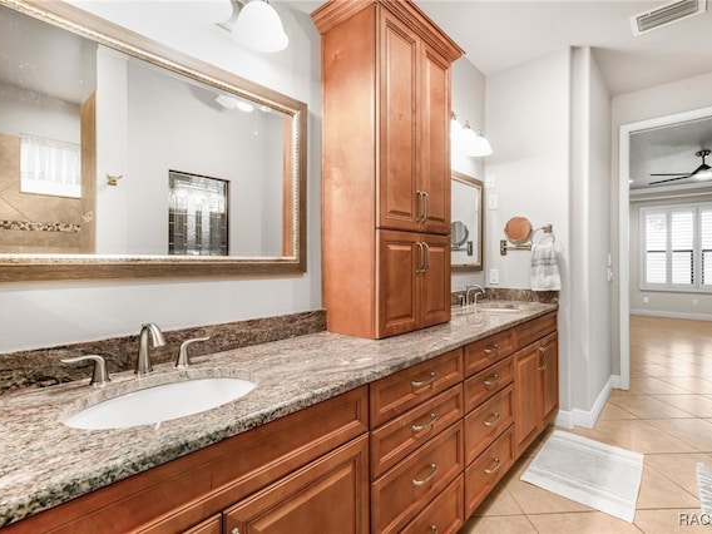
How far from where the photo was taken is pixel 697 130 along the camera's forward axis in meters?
4.03

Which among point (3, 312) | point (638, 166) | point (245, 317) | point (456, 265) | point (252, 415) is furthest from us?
point (638, 166)

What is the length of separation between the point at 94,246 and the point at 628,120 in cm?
430

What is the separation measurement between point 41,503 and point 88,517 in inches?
3.5

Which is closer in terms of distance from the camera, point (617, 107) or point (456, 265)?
point (456, 265)

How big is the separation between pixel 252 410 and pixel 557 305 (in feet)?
8.33

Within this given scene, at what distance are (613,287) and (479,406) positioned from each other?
8.79ft

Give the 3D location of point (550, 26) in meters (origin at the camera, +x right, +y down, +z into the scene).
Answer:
(1.33, -1.63, 2.36)

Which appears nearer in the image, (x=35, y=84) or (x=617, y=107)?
(x=35, y=84)

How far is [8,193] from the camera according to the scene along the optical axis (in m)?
0.98

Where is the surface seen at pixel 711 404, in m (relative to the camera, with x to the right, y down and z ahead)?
(3.05, 1.18, 2.91)

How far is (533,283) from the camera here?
8.68 feet

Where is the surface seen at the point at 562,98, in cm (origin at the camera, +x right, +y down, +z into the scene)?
(157, -128, 262)

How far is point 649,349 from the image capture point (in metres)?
4.78

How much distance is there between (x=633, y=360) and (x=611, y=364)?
4.52 feet

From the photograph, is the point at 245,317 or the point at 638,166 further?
the point at 638,166

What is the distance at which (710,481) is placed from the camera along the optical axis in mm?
1887

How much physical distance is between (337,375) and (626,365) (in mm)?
3577

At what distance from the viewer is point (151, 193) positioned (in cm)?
124

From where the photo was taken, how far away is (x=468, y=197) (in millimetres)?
2859

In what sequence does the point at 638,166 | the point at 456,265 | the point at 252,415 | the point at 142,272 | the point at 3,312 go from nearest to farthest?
the point at 252,415
the point at 3,312
the point at 142,272
the point at 456,265
the point at 638,166

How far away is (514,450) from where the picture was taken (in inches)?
76.0

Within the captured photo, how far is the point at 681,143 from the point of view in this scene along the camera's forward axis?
449cm
